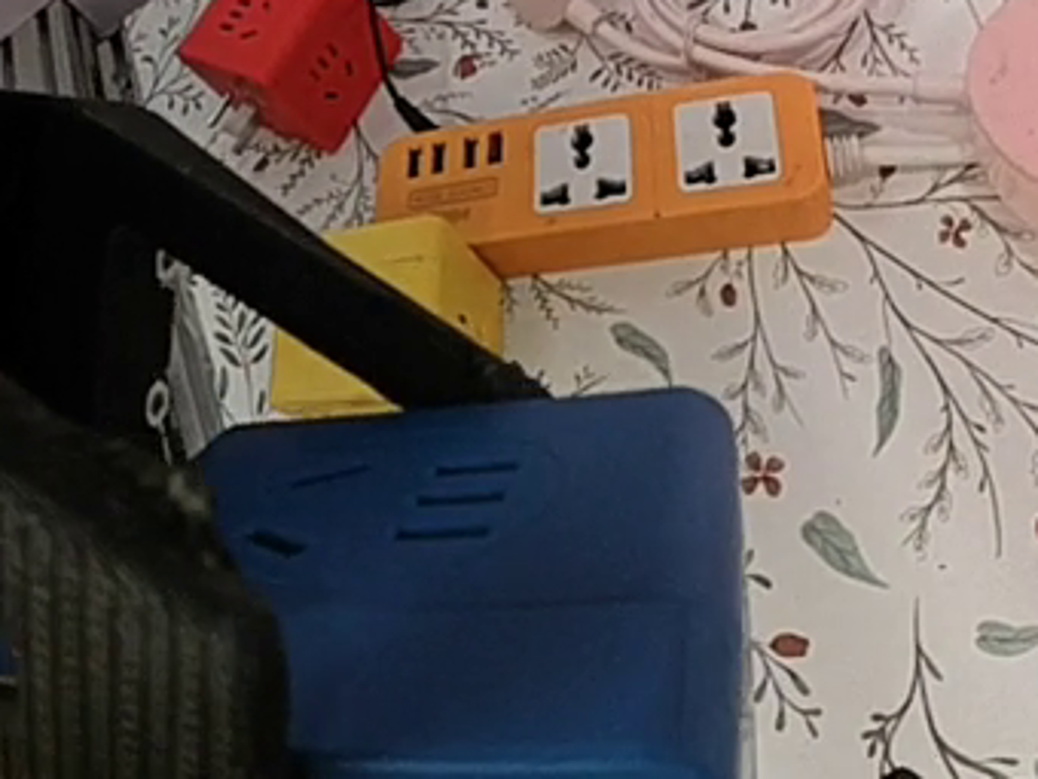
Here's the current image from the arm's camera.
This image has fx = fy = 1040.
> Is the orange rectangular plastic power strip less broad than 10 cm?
Yes.
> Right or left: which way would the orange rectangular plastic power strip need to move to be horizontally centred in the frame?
Left.
